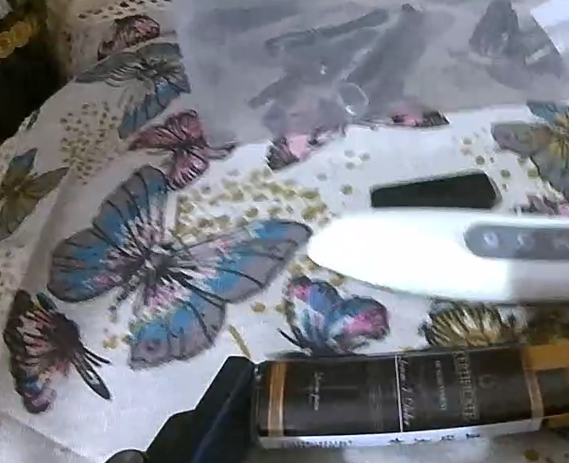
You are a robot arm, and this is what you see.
Seen from the camera, the point at (x=346, y=457) lies at a depth of 109 mm.
Along the camera's viewing axis, the point at (x=282, y=453) is 112 mm out.
From the look of it, the point at (x=539, y=394) is 93 mm from the camera.
In terms of distance to the camera, between the point at (x=121, y=454) and the point at (x=251, y=344) the larger belongs to the point at (x=251, y=344).
The point at (x=107, y=390) lies at roughly 135 mm from the camera.
The picture puts the point at (x=214, y=86) at a depth of 189 mm.
Taking depth into account, the point at (x=282, y=453) and the point at (x=346, y=457) are 16 mm apart.
